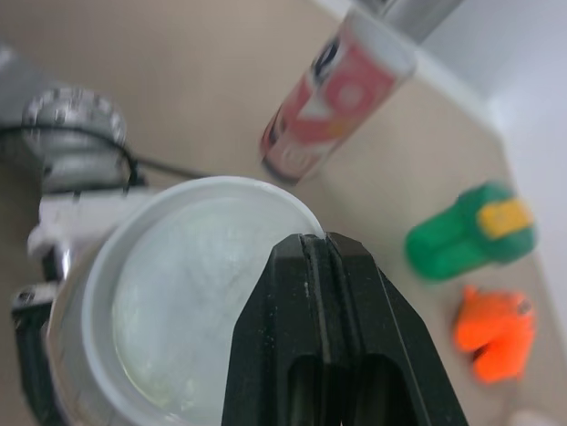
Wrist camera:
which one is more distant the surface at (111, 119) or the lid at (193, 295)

surface at (111, 119)

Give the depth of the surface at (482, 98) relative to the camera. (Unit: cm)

80.1

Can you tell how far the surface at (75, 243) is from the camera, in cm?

15.9

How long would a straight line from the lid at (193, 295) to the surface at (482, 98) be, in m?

0.890

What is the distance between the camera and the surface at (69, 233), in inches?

6.3

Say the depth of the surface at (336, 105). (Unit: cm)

28.3

